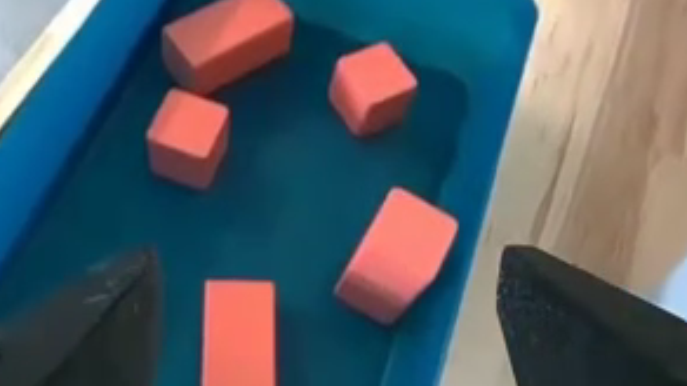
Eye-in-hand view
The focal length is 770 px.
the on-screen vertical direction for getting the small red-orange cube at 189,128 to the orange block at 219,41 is up
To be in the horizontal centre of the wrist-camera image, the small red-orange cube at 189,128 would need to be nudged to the right.
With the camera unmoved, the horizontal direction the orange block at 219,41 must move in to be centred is right.
